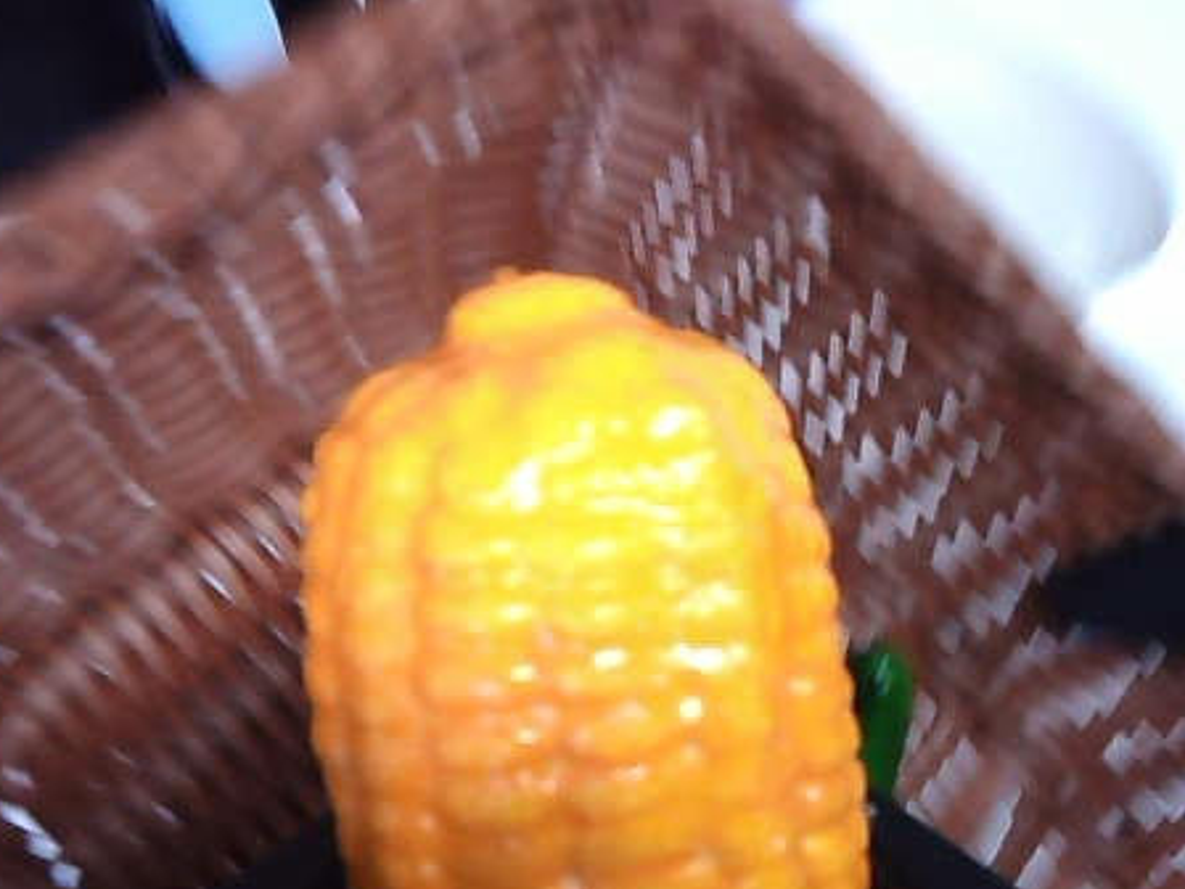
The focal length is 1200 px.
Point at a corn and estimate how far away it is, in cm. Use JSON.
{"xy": [585, 734], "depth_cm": 8.8}
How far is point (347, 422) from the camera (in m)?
0.101
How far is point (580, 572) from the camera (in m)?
0.088
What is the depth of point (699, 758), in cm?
9.0
